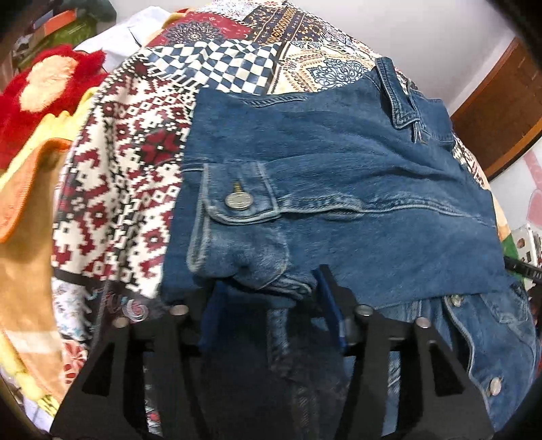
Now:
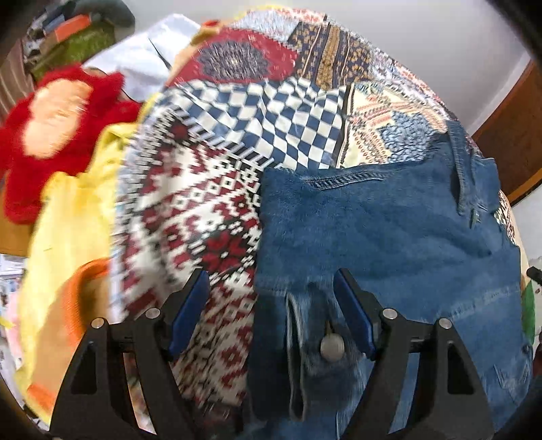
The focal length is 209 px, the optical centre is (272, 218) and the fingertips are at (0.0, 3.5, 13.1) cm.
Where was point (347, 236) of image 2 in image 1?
[267, 133]
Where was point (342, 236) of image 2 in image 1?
[262, 132]
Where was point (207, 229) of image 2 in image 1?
[148, 127]
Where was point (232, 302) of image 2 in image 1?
[161, 188]
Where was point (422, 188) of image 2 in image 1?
[348, 102]
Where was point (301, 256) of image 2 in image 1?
[222, 145]
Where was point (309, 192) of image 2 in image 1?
[235, 103]
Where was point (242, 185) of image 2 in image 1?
[181, 102]
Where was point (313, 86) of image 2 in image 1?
[253, 44]
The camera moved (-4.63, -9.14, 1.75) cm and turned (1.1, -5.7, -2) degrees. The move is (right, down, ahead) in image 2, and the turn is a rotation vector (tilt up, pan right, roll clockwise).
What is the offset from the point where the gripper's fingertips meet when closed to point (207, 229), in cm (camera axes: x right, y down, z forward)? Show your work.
Match in image 1: (148, 127)
Lens distortion: too large to triangulate
Estimated depth ≈ 14.8 cm
Right of the camera ≈ -4.8 cm
Down from the camera ≈ 0.9 cm
From the fingertips = (right, down, depth) − fingertips = (-4.8, 0.9, 14.8) − (0.0, 3.5, 13.1) = (-4.8, -2.6, 1.7) cm
Would the fingertips close on that exact spot? no
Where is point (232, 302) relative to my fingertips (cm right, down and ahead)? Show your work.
Match in image 1: (161, 188)
Lens distortion: too large to triangulate
Estimated depth ≈ 14.8 cm
Right of the camera ≈ -3.0 cm
Down from the camera ≈ 6.4 cm
From the fingertips = (right, down, depth) − fingertips = (-3.0, 6.4, 14.8) − (0.0, 3.5, 13.1) = (-3.0, 2.9, 1.7) cm
Would the fingertips close on that exact spot? no
